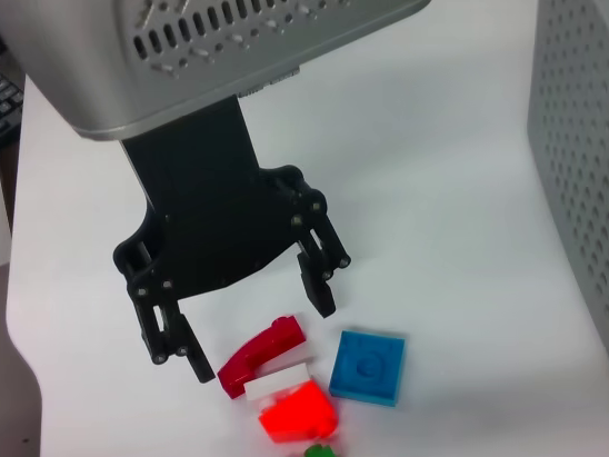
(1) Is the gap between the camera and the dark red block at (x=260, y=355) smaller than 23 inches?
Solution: yes
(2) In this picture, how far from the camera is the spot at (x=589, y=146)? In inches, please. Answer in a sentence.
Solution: The spot at (x=589, y=146) is at a depth of 10.5 inches.
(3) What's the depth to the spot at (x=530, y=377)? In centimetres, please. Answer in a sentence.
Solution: The camera is separated from the spot at (x=530, y=377) by 30.9 centimetres.
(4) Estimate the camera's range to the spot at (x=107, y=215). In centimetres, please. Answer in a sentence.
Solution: The spot at (x=107, y=215) appears at a camera distance of 41.6 centimetres.
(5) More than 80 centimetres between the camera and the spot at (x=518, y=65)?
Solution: no
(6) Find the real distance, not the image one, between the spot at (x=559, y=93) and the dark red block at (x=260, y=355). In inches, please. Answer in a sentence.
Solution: The spot at (x=559, y=93) and the dark red block at (x=260, y=355) are 7.3 inches apart.
